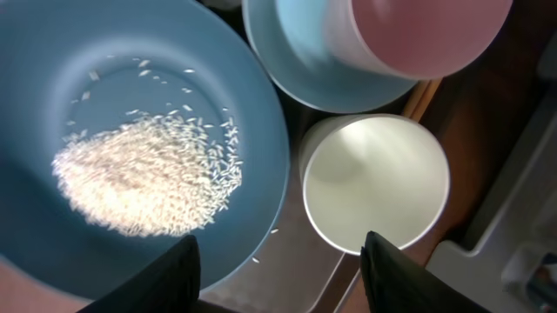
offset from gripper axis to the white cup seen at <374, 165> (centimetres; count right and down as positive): 7.4, 2.5
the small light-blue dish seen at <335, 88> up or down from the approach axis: up
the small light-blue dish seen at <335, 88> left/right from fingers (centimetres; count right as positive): 4.2
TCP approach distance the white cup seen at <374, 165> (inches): 4.8
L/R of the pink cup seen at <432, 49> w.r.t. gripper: right
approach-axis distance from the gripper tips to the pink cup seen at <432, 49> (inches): 3.1
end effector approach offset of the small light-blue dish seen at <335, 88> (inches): 5.3
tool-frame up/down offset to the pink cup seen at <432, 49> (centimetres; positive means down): -6.1
